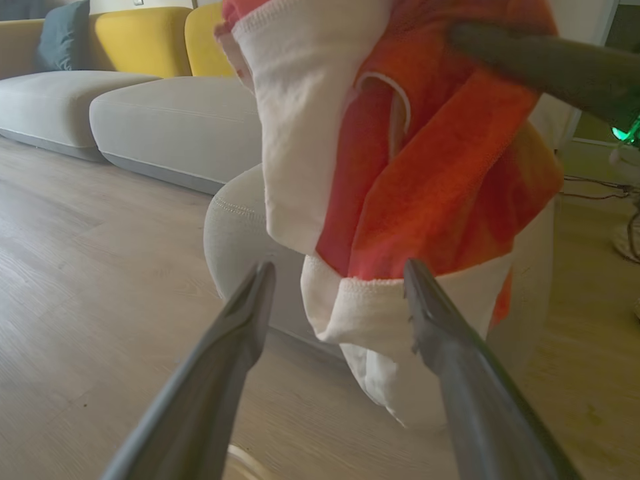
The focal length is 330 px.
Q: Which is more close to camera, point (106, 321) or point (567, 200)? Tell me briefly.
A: I'd say point (106, 321).
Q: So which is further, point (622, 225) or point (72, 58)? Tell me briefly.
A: I'd go with point (72, 58).
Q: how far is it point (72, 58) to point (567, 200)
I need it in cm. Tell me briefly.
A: Approximately 274 cm.
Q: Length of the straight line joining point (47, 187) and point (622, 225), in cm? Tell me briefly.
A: About 221 cm.
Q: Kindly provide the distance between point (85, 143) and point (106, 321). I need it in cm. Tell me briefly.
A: ~111 cm
